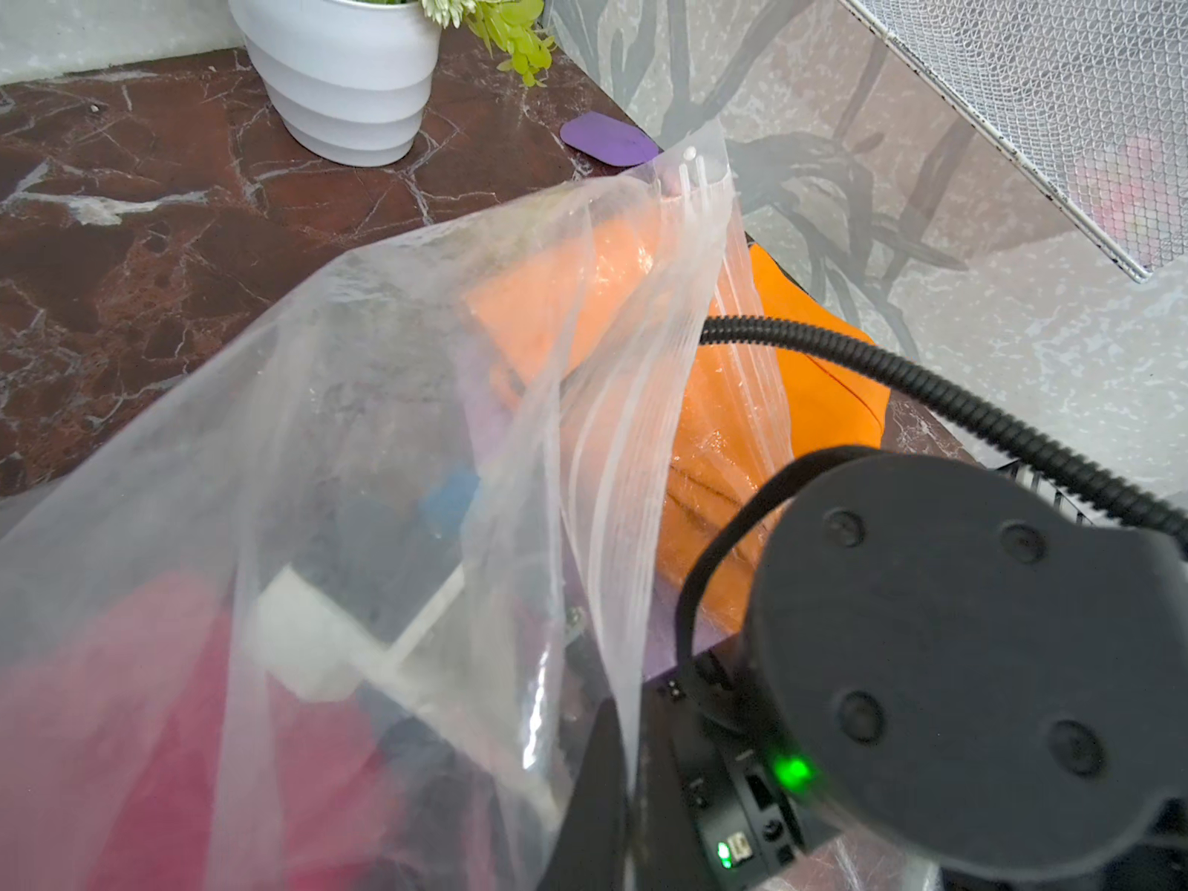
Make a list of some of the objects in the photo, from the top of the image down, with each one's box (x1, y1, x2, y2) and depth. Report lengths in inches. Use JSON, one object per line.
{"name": "white plant pot", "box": [229, 0, 441, 166], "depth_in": 12.0}
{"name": "purple object", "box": [560, 111, 660, 167], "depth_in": 18.9}

